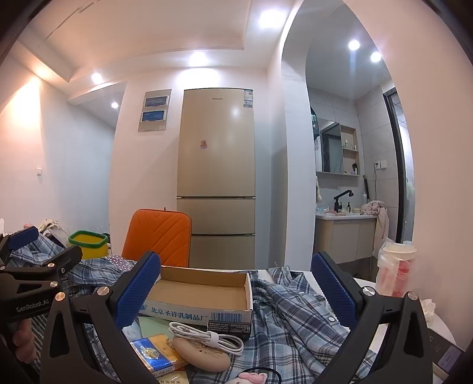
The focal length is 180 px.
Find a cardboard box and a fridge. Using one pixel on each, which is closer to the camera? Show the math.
Cardboard box: at (215, 300), depth: about 35.8 cm
Fridge: at (215, 163), depth: about 118.6 cm
Compare the depths: 35.8 < 118.6
Closer to the camera: cardboard box
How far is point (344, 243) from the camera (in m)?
1.33
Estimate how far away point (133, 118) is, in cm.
162.7
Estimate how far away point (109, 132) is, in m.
2.85
